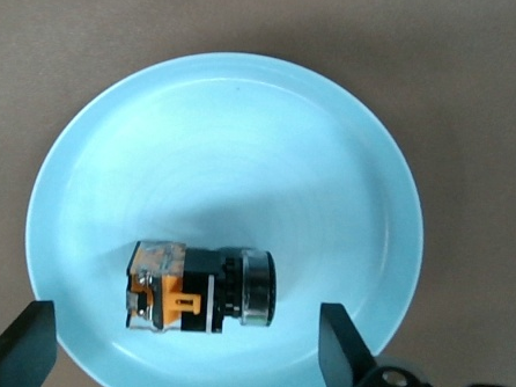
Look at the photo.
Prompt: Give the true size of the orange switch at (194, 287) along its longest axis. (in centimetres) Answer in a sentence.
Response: Tip to tip, the orange switch at (194, 287) measures about 6.5 cm.

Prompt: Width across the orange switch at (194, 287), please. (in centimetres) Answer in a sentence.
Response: The estimated width of the orange switch at (194, 287) is 3.6 cm.

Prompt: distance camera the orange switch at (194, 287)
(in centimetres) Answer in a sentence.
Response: Along the camera's viewing axis, the orange switch at (194, 287) is 19.5 cm out.

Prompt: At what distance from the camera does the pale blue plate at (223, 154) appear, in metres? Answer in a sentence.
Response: The pale blue plate at (223, 154) has a depth from the camera of 0.215 m.

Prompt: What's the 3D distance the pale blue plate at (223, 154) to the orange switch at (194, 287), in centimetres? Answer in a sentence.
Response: The distance separating the pale blue plate at (223, 154) and the orange switch at (194, 287) is roughly 6.3 cm.

